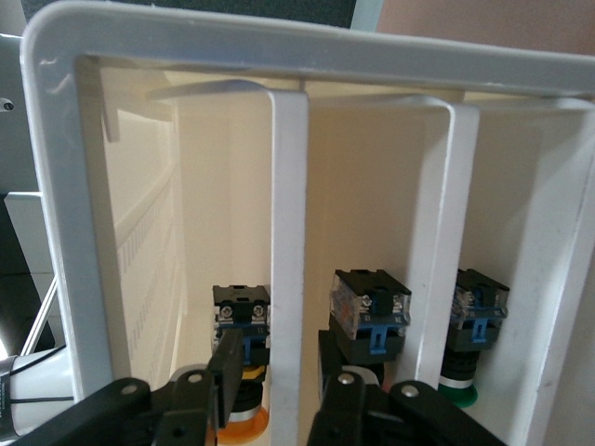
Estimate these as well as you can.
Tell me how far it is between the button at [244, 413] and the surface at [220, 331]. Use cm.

roughly 5.0 cm

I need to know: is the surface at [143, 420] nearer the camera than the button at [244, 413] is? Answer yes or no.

yes

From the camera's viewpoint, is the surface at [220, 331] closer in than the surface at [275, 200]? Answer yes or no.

no

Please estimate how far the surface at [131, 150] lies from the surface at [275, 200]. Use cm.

roughly 9.0 cm

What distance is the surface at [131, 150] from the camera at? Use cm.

roughly 16.7 cm

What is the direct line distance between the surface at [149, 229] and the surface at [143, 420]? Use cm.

roughly 14.6 cm

